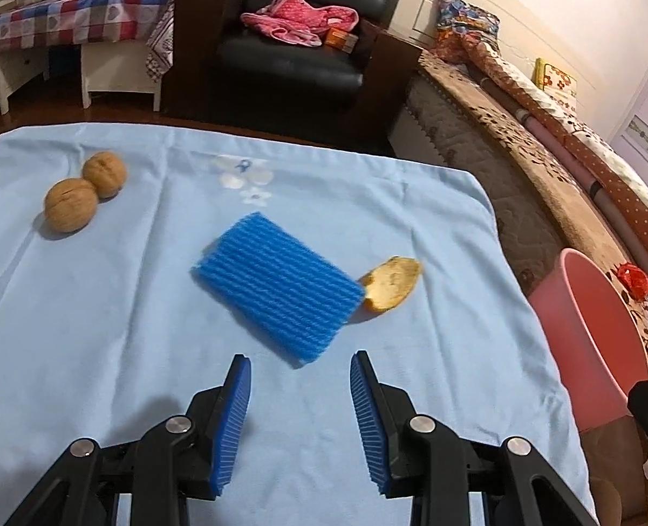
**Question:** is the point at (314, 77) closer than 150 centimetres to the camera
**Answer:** yep

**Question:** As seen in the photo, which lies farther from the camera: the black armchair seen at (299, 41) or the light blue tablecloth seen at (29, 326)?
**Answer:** black armchair

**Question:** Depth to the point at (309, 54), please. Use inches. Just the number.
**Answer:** 41.4

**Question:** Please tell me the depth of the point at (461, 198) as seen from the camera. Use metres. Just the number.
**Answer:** 0.333

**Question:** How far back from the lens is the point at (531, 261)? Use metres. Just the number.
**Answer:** 0.595

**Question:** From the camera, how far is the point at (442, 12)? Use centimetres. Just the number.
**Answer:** 127.6

